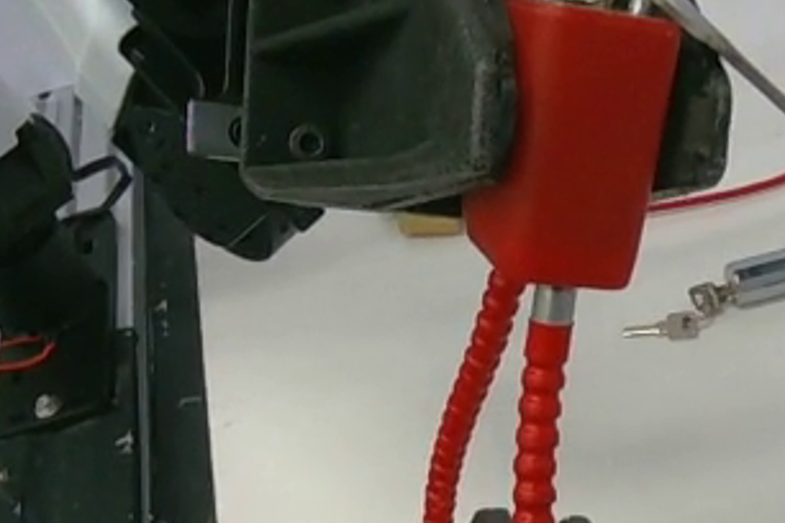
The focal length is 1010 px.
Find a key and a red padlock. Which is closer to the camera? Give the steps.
Key: pixel (675, 326), depth ~ 55.9 cm
Red padlock: pixel (563, 224), depth ~ 11.1 cm
Compare the depths: 11.1 < 55.9
Closer to the camera: red padlock
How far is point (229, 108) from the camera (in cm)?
17.3
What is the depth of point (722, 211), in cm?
62.3
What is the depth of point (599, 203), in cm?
11.1
